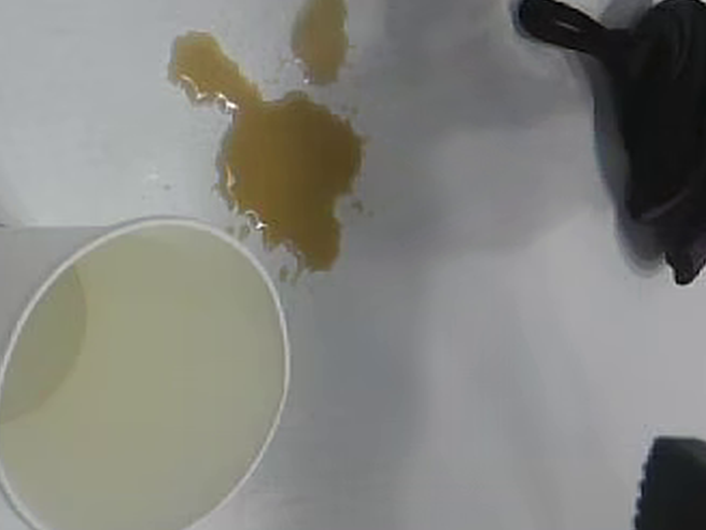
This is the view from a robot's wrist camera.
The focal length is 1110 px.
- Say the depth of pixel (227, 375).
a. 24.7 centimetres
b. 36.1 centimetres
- a
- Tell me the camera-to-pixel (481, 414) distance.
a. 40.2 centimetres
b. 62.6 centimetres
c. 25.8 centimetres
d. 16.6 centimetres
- a
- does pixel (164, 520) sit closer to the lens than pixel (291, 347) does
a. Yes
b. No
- a
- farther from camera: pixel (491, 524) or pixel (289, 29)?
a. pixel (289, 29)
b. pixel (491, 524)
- b
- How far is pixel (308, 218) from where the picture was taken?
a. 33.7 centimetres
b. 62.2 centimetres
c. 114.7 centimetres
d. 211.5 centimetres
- a
